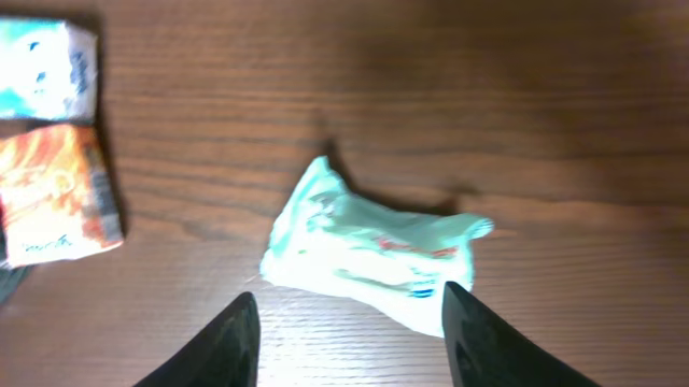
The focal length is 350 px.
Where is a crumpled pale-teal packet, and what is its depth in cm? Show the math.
Location: (370, 247)
Edges: (280, 214), (472, 281)
Apparent size = √((472 − 280)² + (281 − 214)²) = 203 px
Real size ≈ 11.0 cm
Distance = focal length × real size / apparent size = 350 × 11.0 / 203 = 19.0 cm
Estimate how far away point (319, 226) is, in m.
0.18
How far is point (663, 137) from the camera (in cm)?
20.9
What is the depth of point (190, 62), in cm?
21.1
